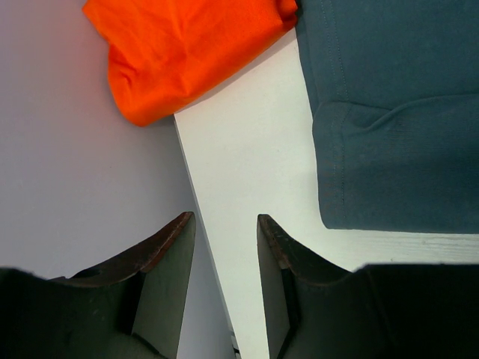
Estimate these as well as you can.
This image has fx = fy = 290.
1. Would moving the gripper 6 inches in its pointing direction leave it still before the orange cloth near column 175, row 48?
yes
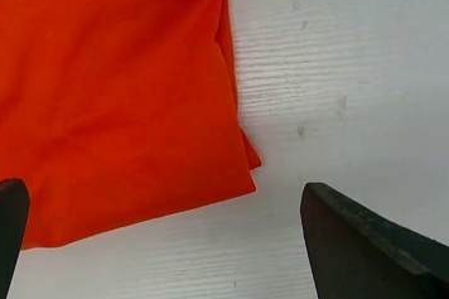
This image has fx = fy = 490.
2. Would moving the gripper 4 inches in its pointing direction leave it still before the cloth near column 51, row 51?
yes
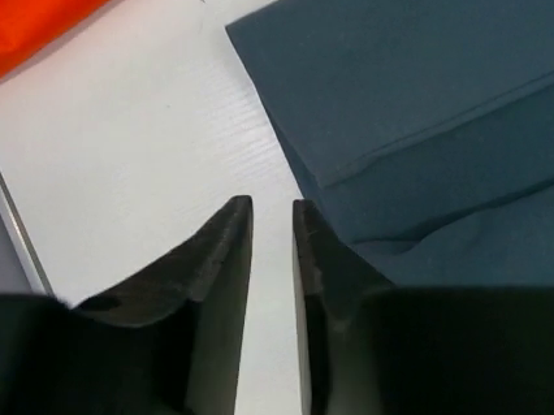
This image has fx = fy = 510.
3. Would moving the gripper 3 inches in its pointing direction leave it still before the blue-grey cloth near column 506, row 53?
yes
